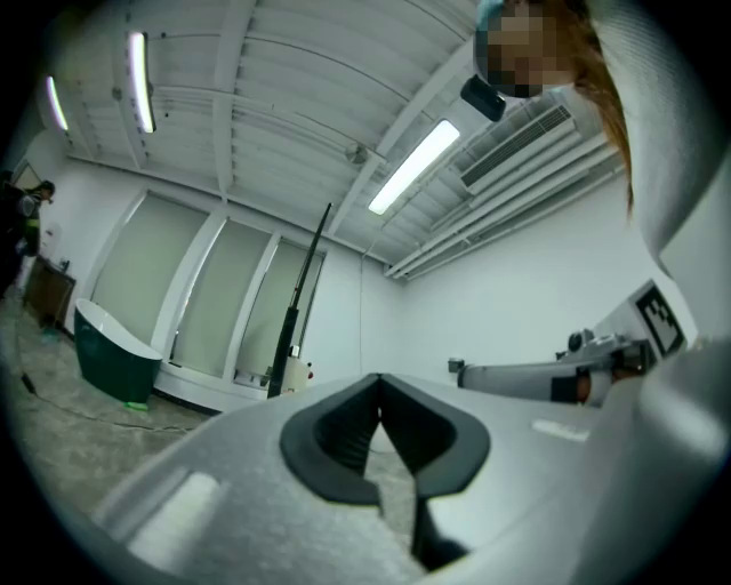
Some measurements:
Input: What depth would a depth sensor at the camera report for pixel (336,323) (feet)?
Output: Around 7.3 ft.
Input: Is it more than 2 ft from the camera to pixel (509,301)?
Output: Yep.
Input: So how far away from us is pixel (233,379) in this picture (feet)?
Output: Around 4.9 ft.
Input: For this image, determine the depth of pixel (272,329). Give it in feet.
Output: Around 6.2 ft.
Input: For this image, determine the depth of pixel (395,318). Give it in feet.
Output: Around 8.8 ft.
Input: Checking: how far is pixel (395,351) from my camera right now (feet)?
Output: Around 8.2 ft.
